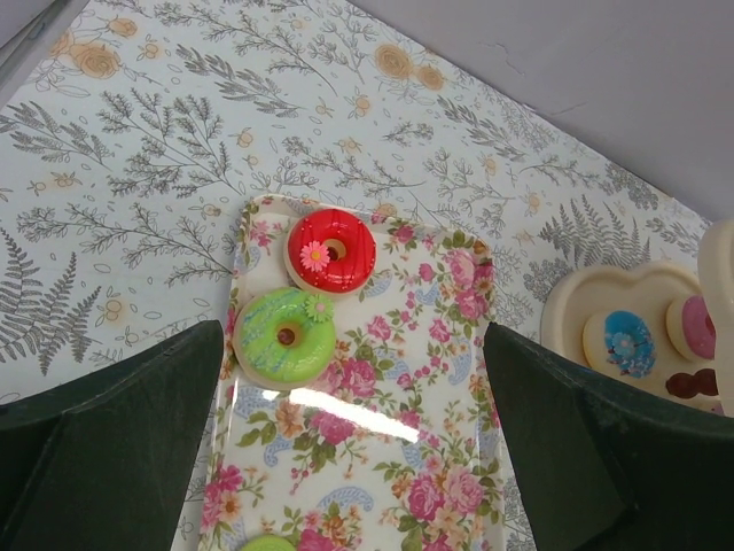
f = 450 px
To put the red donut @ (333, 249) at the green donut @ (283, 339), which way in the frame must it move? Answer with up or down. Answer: Down.
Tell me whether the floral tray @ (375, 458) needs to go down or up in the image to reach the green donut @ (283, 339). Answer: Up.
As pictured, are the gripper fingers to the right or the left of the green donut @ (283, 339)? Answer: Right.
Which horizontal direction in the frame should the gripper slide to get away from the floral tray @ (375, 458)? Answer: Left.
